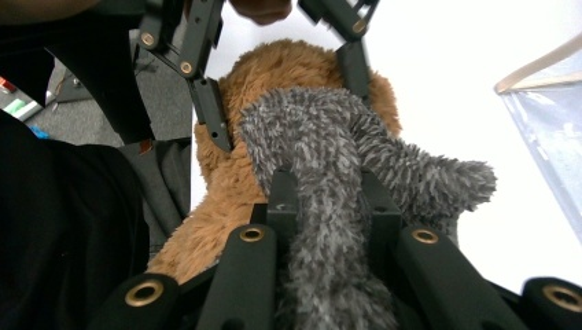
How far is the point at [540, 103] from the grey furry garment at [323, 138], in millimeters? 292 mm.
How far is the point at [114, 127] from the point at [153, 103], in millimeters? 742 mm.
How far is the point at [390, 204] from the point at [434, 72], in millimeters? 281 mm.
